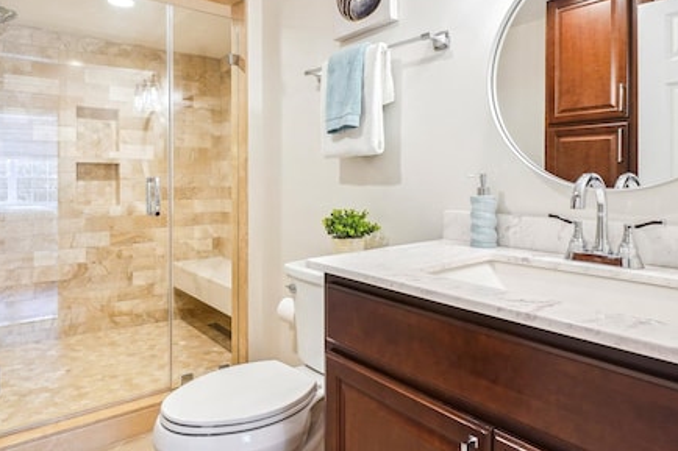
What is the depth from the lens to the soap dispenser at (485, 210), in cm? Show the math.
Edges: (483, 173), (483, 247)
Real span across the view: about 21.2 cm
Apparent span = 247 - 173 = 74 px
Focal length: about 470 px
Depth = focal length * real span / apparent span = 470 * 21.2 / 74 = 134.6 cm
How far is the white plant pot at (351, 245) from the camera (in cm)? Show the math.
Edges: (332, 245), (366, 244)
Real span across the view: about 12.1 cm
Apparent span = sqrt((366 - 332)^2 + (245 - 244)^2) = 34 px
Depth = focal length * real span / apparent span = 470 * 12.1 / 34 = 167.3 cm
